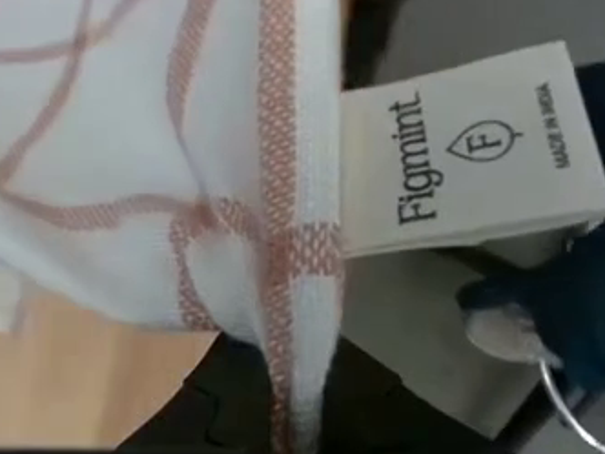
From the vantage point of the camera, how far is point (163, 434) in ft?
0.20

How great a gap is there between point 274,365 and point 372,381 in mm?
15

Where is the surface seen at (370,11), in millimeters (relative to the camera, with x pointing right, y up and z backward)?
(43, 144, -410)

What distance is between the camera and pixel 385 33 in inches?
16.37

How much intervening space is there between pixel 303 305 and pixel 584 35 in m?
1.43

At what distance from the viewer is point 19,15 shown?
0.26m

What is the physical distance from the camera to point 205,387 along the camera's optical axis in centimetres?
7.2

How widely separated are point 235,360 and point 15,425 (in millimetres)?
301

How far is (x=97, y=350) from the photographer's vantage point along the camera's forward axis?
1.107 ft

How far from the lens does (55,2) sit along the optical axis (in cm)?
25.9

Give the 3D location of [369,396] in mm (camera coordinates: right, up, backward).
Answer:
(7, -20, -72)

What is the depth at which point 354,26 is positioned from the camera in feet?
1.33

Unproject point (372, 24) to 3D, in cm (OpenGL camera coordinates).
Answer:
(4.5, 13.6, -41.1)

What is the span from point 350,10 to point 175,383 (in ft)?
0.88

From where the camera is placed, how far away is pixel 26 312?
1.073 feet

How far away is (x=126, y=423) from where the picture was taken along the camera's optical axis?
33.9 cm
